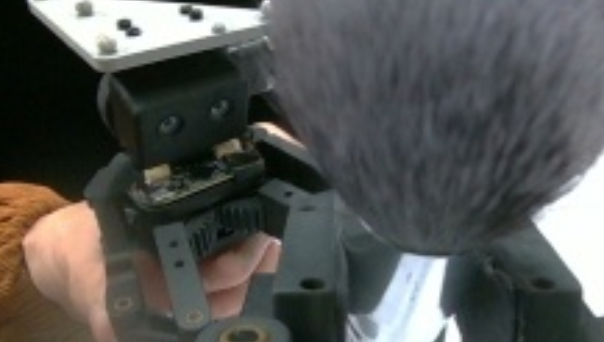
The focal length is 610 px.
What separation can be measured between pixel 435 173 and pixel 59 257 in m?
0.230

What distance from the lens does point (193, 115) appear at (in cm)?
21.7

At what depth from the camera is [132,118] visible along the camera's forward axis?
207 millimetres

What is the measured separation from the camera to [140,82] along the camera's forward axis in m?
0.209

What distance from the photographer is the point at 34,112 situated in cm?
75.8

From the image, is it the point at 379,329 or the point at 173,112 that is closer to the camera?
the point at 379,329

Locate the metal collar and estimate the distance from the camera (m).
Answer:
[391, 332], 0.093 m

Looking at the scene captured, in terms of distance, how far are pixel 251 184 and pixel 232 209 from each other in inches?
0.48

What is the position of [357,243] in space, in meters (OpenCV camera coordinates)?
(0.008, 0.010, 0.086)

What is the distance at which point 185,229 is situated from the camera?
0.689 ft

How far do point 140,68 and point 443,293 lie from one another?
155 millimetres

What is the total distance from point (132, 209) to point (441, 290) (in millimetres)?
151

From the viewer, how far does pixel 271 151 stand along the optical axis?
239 millimetres

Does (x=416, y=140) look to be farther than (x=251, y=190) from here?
No

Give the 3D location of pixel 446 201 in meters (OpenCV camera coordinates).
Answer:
(0.014, 0.003, 0.059)

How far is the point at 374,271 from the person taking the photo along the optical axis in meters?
0.085

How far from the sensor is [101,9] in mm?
209

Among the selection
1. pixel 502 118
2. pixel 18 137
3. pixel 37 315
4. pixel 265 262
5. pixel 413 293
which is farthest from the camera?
pixel 18 137
